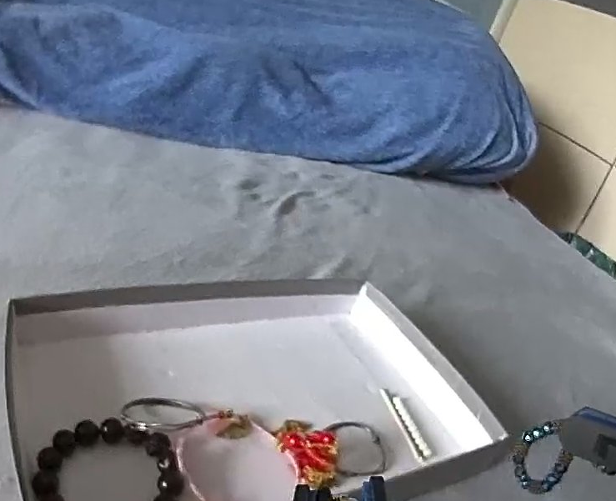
the point at x=312, y=110 observed depth = 36.7 inches
the point at x=307, y=395 distance from viewpoint = 13.4 inches
farther-by the point at x=458, y=105 vs the point at x=516, y=334 = 17.6 inches
spatial distance the point at x=307, y=395 to the point at x=395, y=458 = 2.9 inches
the point at x=395, y=458 or the point at x=363, y=21 in front = the point at x=395, y=458
the point at x=243, y=392 z-depth = 12.8 inches
